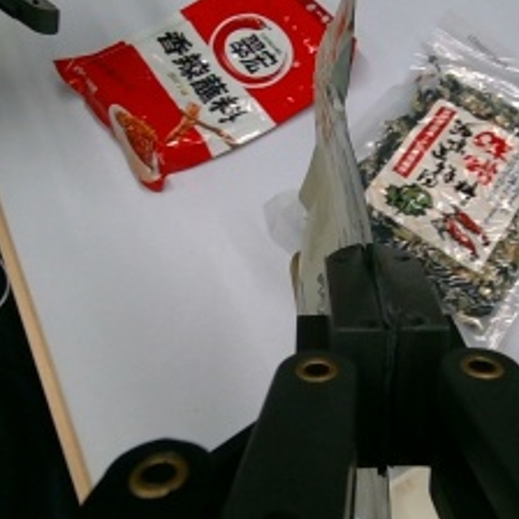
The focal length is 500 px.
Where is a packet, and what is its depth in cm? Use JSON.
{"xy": [200, 82], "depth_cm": 42.1}
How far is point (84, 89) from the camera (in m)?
0.41
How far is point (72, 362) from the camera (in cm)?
33.7
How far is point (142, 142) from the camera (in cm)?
38.0
